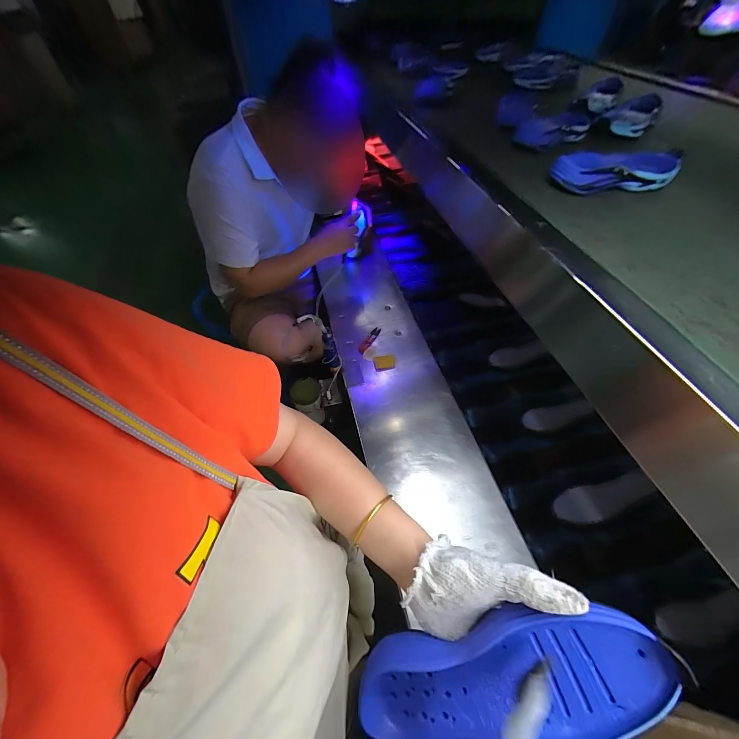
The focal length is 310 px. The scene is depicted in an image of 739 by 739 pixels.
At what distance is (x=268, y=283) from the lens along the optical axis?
88.6 cm

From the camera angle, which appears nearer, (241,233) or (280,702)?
(280,702)

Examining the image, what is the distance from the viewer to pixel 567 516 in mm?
614

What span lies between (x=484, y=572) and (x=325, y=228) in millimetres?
888

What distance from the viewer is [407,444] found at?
68.2cm

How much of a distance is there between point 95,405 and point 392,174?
173.7 cm

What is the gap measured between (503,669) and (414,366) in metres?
0.63

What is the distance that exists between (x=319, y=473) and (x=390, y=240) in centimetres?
106.6

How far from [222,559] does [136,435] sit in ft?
0.27

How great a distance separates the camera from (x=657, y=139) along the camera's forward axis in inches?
24.09

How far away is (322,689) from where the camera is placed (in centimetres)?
21.9

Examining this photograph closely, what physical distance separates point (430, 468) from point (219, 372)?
0.51 m

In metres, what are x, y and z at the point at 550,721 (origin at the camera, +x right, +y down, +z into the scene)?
(0.134, 0.260, 0.230)

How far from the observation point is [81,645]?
123mm

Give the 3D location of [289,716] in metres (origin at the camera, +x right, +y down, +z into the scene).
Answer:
(-0.049, 0.210, 0.189)

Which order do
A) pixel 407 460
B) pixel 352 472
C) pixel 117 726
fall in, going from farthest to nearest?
pixel 407 460 > pixel 352 472 > pixel 117 726

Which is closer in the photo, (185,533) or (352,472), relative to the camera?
(185,533)

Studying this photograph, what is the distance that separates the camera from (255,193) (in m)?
0.79

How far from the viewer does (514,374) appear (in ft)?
2.72

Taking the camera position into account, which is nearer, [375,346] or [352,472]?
[352,472]

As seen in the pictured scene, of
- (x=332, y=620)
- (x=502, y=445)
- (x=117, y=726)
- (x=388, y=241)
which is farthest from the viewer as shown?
(x=388, y=241)

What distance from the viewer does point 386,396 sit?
764 millimetres

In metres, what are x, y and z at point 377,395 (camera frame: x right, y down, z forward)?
(0.020, 0.063, 0.766)
